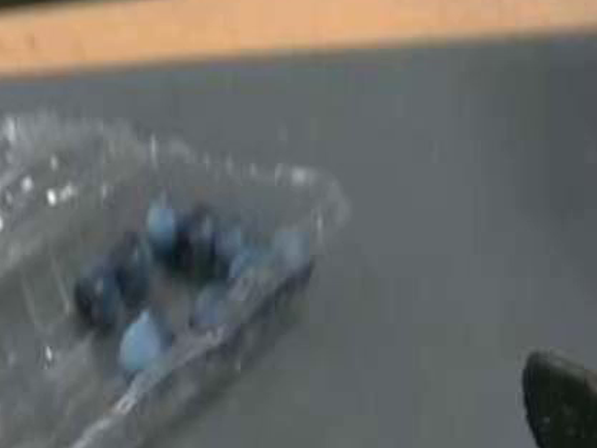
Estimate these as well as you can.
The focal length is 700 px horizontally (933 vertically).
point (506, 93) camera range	0.387 m.
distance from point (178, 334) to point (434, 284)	0.100 m.
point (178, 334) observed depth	0.253 m.
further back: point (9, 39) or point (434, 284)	Point (9, 39).
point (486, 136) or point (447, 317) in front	Point (447, 317).
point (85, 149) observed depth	0.333 m.
